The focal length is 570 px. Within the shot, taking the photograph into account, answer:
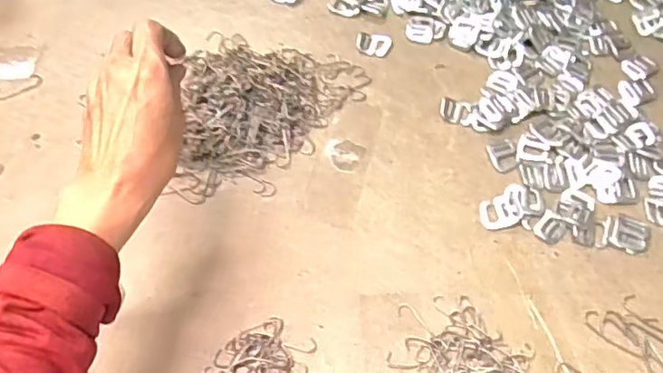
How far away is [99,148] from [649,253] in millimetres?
412

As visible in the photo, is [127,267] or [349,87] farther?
[349,87]

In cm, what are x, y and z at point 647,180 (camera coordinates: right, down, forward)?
(26.7, -0.5, 48.1)

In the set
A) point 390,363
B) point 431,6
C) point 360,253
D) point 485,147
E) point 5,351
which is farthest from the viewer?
point 431,6

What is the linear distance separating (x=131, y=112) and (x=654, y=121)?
45.2 cm

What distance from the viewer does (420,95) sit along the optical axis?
0.55 meters

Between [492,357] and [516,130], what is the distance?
209mm

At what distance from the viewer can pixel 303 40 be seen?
1.926 feet

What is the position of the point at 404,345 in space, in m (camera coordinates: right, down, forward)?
(0.053, 0.116, 0.416)

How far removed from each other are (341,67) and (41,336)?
0.38 m

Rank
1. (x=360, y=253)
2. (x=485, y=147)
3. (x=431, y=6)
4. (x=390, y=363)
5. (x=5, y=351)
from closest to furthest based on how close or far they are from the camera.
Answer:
1. (x=5, y=351)
2. (x=390, y=363)
3. (x=360, y=253)
4. (x=485, y=147)
5. (x=431, y=6)

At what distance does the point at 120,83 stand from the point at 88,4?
34.3 centimetres

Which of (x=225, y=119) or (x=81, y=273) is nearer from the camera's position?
(x=81, y=273)

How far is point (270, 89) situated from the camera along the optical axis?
537 mm

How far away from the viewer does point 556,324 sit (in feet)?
1.38

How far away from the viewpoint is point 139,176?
0.34m

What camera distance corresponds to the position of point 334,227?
18.51 inches

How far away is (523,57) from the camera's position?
0.56 metres

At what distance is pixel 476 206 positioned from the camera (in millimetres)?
475

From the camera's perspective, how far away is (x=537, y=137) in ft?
1.66

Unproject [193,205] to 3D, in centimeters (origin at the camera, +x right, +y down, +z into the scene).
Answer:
(-11.8, 1.6, 48.4)

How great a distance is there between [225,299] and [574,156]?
0.32 meters
